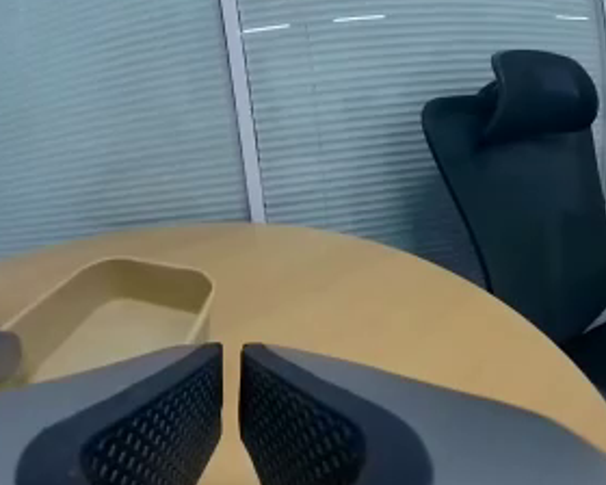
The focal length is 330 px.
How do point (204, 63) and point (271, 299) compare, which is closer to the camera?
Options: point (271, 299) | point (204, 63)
point (271, 299)
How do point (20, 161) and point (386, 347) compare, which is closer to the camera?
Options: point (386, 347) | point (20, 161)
point (386, 347)
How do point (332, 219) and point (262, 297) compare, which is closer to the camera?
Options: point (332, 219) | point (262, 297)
point (262, 297)
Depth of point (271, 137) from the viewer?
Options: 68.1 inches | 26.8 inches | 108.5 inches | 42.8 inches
26.8 inches
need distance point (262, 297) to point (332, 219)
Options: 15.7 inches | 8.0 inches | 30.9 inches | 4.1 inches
15.7 inches
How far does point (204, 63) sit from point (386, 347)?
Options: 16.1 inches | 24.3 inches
24.3 inches
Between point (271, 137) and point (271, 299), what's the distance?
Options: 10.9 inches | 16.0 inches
16.0 inches
